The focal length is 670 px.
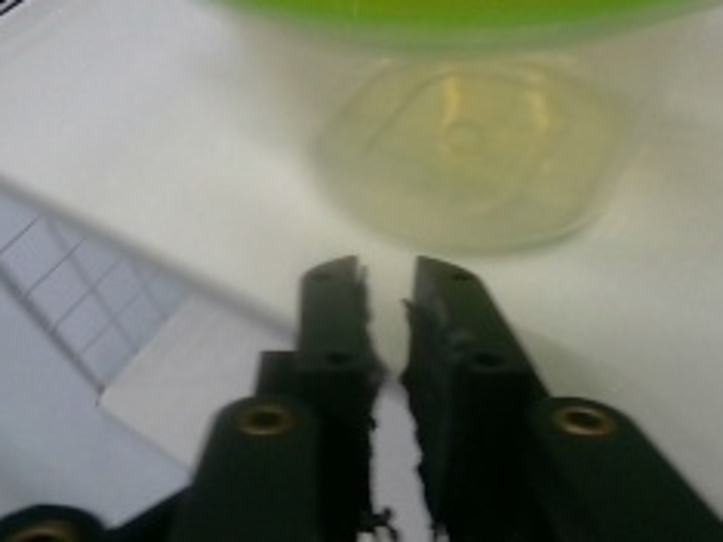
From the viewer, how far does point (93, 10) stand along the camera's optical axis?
225mm

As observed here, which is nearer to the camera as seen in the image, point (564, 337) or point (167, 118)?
point (564, 337)

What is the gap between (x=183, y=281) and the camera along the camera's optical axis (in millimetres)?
149

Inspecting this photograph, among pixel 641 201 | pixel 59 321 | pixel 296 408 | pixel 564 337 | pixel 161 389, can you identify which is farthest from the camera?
pixel 59 321

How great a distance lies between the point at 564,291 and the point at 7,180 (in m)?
0.142

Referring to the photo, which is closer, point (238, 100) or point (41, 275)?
point (238, 100)

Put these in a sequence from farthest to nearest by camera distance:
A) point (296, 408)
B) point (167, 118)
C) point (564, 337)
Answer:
point (167, 118) → point (564, 337) → point (296, 408)

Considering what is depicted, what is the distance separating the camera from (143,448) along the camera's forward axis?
0.337m

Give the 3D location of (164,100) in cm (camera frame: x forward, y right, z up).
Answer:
(18.6, -5.6, 4.8)

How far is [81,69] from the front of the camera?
20.1 cm

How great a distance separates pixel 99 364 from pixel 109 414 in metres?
0.035

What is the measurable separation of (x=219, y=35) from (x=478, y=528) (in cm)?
17.3

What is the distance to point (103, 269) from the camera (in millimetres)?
420

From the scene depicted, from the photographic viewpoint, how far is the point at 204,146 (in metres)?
0.170

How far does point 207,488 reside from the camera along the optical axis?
59 millimetres

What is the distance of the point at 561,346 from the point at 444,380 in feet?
0.164

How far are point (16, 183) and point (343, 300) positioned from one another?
11.9 cm

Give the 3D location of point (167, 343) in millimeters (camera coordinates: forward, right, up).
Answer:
(364, -108, -40)

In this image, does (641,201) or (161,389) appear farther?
(161,389)

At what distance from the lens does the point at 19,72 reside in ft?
0.671

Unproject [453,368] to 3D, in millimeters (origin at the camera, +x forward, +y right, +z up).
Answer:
(78, 11, -11)

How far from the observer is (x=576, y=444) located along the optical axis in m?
0.067

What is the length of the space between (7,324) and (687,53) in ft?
1.271
